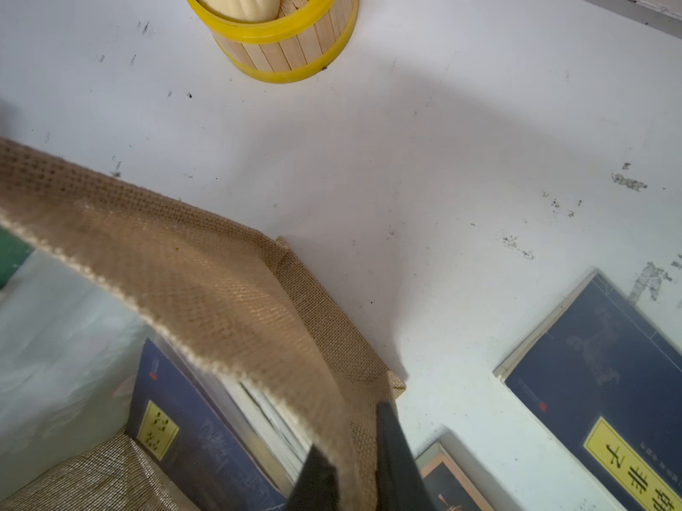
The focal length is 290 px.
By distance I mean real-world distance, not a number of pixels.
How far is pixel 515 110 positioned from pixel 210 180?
0.325m

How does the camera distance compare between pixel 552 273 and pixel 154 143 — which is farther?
pixel 154 143

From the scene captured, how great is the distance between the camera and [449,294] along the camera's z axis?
10.82 inches

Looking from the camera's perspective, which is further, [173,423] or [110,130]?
[110,130]

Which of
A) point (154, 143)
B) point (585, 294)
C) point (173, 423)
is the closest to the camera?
point (173, 423)

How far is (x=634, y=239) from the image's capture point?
0.823 ft

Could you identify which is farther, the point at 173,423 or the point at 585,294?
the point at 585,294

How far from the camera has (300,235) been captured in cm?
30.2

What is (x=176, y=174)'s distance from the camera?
328mm

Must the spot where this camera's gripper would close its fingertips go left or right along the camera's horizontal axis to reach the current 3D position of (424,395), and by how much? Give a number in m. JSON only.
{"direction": "right", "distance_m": 0.075}

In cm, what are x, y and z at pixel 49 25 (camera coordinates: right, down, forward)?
(-35.1, -26.0, 36.8)

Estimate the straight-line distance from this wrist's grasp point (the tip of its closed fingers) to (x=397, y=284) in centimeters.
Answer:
19.6

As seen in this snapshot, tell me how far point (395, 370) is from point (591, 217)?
233 millimetres

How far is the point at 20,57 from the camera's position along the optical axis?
371 millimetres

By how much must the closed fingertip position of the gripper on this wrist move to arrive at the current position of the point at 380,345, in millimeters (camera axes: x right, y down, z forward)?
(33, 33, 187)

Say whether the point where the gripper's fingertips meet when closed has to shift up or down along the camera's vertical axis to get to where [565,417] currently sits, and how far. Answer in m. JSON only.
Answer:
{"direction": "down", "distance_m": 0.078}

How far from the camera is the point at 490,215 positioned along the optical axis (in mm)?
273

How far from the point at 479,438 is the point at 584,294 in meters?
0.157

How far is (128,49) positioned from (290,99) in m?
0.207

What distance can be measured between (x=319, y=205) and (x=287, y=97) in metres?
0.117

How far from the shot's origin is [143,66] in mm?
344

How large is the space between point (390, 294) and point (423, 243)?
0.058 m

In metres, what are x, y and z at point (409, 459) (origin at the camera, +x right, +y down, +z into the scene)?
(0.017, 0.046, 0.069)

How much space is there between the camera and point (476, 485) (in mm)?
261

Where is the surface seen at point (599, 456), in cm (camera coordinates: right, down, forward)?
(21.4, 15.5, 22.4)

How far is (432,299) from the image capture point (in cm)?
27.7

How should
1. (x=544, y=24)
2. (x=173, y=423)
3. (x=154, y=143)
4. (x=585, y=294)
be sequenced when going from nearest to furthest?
(x=173, y=423) → (x=585, y=294) → (x=544, y=24) → (x=154, y=143)
